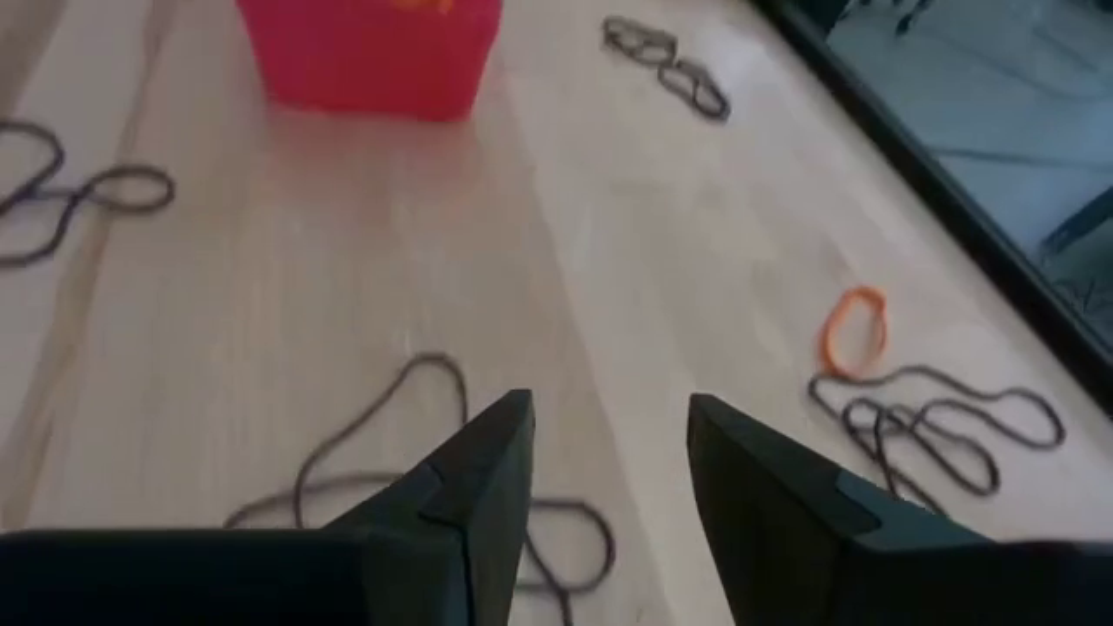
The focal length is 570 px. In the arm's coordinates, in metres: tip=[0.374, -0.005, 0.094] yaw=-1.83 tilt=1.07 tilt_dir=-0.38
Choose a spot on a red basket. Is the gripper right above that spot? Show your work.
Red basket: at (357, 54)
Where the gripper would land: (530, 570)
Error right in the picture ≈ -0.104 m
Error up in the picture ≈ 0.223 m
Picture right, in the arm's axes = (cos(yaw), sin(yaw)) = (cos(-1.83), sin(-1.83)) = (-0.256, -0.967)
Picture up, in the arm's axes = (-sin(yaw), cos(yaw)) = (0.967, -0.256)
Move = error right * picture right + error up * picture up = -0.104 * (-0.256, -0.967) + 0.223 * (0.967, -0.256) = (0.242, 0.043) m
Goal = tip + move = (0.374, -0.005) + (0.242, 0.043) = (0.616, 0.038) m
Length of the move = sqrt(0.242^2 + 0.043^2) = 0.246 m
Lined up (within 0.02 m)? 0.246 >= 0.02, so no
